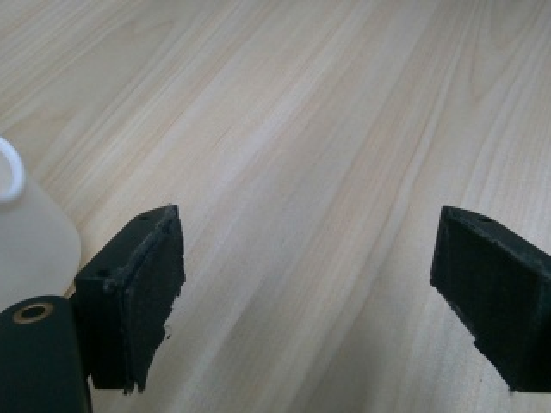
Query: which one closer to camera, the surface at (544, 236) or the surface at (522, 36)?
Result: surface at (544, 236)
Query: Work out which of the surface at (431, 54) and the surface at (486, 183) is closer to the camera.
Result: surface at (486, 183)
Query: How far does the camera sit from the surface at (462, 38)? Answer in m. Number only.
Result: 0.193
Query: Find the depth of the surface at (28, 42). Answer in m. Number only.
Result: 0.211
Query: How far back from the lens is the surface at (353, 281)? Answer in m. Number only.
Result: 0.137
Query: From the surface at (522, 36), how far is the surface at (28, 42)? Answer in m. Number only.
Result: 0.269
